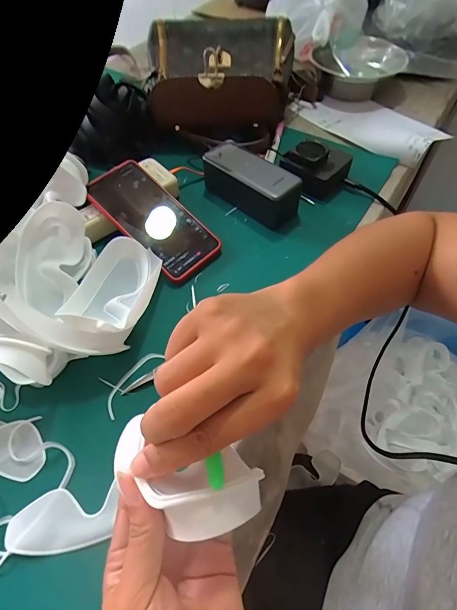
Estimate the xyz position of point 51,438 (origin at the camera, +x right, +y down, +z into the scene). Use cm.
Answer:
(-15.4, 11.6, 30.6)

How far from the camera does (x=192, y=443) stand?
169 mm

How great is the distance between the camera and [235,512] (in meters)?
0.183

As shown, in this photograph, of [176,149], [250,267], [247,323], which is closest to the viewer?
[247,323]

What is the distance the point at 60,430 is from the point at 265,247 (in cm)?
29.0

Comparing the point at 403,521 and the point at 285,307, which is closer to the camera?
the point at 285,307

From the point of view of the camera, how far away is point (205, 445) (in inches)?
6.67

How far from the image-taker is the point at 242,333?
0.178 m

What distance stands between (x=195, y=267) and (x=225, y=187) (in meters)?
0.125

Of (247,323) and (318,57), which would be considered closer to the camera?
(247,323)

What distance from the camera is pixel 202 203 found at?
1.556 ft

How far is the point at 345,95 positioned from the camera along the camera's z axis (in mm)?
607

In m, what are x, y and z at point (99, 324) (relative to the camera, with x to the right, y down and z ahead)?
(-0.110, 0.016, 0.300)

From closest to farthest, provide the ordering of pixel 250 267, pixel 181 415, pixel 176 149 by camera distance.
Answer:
pixel 181 415, pixel 250 267, pixel 176 149

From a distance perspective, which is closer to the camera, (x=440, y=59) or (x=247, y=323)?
(x=247, y=323)

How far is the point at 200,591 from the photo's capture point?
0.195 metres

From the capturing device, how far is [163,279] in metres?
0.396

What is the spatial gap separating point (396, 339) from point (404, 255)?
1.994 feet

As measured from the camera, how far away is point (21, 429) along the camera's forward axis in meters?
0.309

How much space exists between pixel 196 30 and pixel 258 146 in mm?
221

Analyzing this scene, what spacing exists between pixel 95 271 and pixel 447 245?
347mm

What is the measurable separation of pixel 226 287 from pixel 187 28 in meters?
0.455

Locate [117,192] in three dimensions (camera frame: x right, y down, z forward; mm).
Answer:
(-135, -137, 428)
